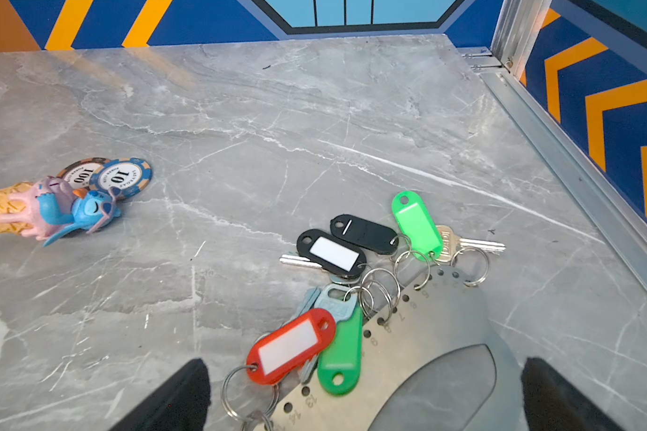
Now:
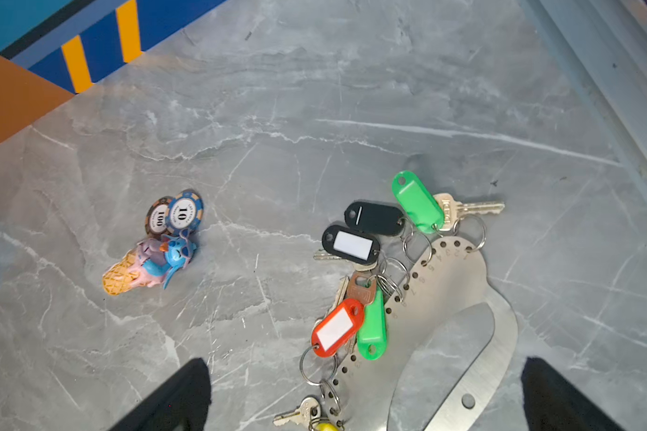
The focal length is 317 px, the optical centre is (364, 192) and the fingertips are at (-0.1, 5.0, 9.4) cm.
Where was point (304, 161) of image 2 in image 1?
[295, 167]
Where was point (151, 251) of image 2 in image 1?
[58, 189]
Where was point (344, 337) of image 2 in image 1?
[300, 357]
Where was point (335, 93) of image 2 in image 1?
[342, 127]
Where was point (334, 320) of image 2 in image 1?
[291, 333]
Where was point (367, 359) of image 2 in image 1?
[327, 394]
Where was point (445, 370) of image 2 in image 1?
[432, 429]
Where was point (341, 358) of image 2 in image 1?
[286, 390]
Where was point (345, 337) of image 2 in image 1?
[301, 358]
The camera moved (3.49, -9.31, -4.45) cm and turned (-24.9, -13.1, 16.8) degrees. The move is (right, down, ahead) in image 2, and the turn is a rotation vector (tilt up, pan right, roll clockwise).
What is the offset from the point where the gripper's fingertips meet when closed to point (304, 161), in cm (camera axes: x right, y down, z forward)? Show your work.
Match in image 1: (295, 167)
Lens distortion: small
With the camera's turn undone = (295, 167) rotated by (24.9, 13.1, -16.8) degrees = (338, 32)
Parallax in y = 32 - 161 = -129 px
Pixels from centre = 32 - 192 = -160 px
Depth = (focal length · move down - pixels from centre · move ahead) / parallax = (317 · (-9.31) - (-160) · (-4.45)) / (-129) = (-2951.27 - 712) / (-129) = -3663.27 / (-129) = 28.4 cm
Right of the camera = (x - centre x) · depth / focal length = (304 - 364) · 28.4 / 317 = -5.4 cm
Down from the camera = (y - centre y) · depth / focal length = (161 - 192) · 28.4 / 317 = -2.8 cm
Offset = (right, down, depth) - fingertips = (-5.4, -2.8, 28.4) - (-0.1, 5.0, 9.4) = (-5.3, -7.8, 19.0) cm
Between the fingers? no
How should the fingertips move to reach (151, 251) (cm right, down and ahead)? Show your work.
Match in image 1: (58, 189)
Lens distortion: small
With the camera's turn undone = (58, 189) rotated by (24.9, 13.1, -16.8) degrees = (157, 128)
Parallax in y = 128 - 251 = -123 px
Pixels from centre = 128 - 192 = -64 px
Depth = (focal length · move down - pixels from centre · move ahead) / parallax = (317 · (-9.31) - (-64) · (-4.45)) / (-123) = (-2951.27 - 284.8) / (-123) = -3236.07 / (-123) = 26.3 cm
Right of the camera ≈ -17.7 cm
Down from the camera ≈ 4.6 cm
Offset = (right, down, depth) - fingertips = (-17.7, 4.6, 26.3) - (-0.1, 5.0, 9.4) = (-17.6, -0.4, 16.9) cm
Between the fingers? no
